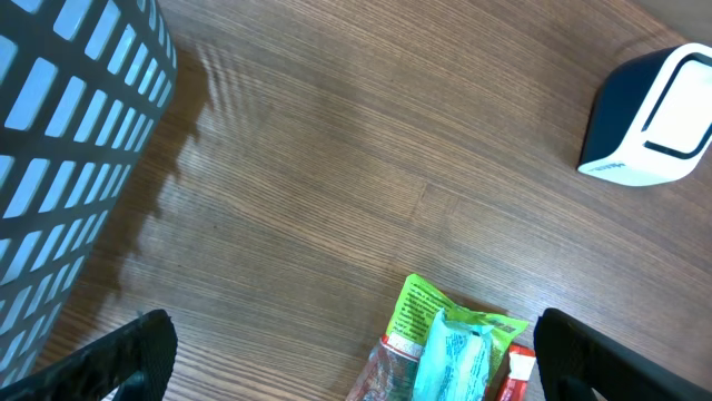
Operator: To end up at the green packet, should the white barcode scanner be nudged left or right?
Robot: left
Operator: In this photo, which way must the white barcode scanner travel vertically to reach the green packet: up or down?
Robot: down
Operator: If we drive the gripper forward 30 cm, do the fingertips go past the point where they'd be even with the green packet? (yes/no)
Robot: yes
